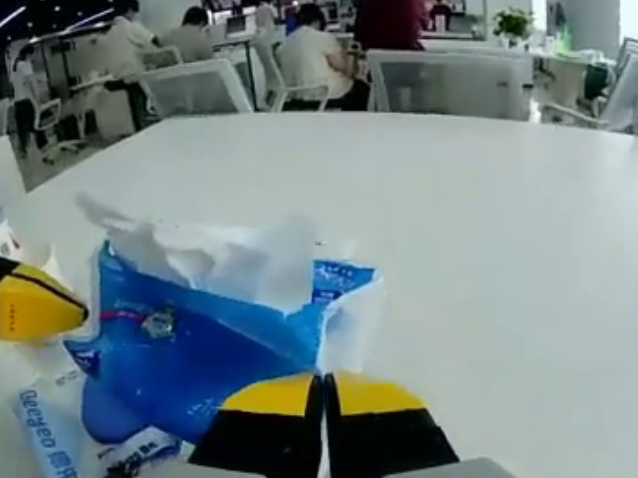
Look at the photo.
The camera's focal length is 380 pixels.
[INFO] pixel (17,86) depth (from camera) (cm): 355.8
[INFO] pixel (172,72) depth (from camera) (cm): 100.8
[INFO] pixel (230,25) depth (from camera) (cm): 323.8
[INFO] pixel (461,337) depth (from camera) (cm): 29.5
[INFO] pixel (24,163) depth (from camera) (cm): 310.2
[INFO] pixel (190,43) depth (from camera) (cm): 258.6
